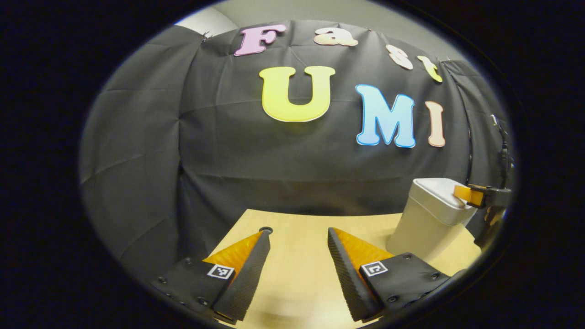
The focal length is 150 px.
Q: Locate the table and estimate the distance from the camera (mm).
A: (297,274), 334mm
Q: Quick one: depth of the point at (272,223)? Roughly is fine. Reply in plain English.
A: Roughly 604mm from the viewpoint.
